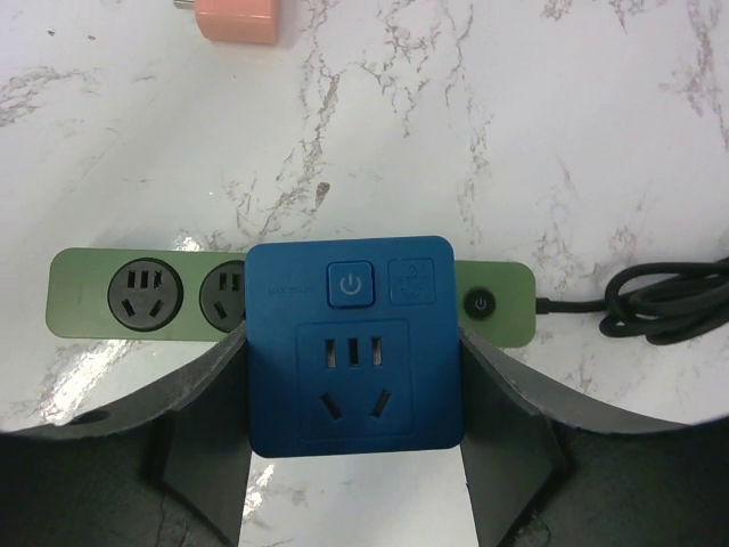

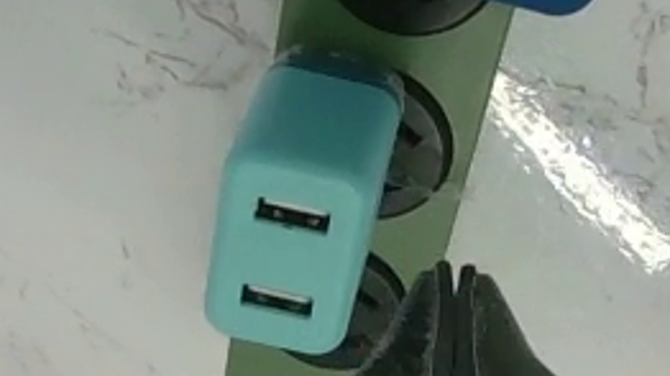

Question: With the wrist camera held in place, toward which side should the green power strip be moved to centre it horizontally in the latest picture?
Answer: left

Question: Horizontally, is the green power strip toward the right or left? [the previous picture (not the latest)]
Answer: left

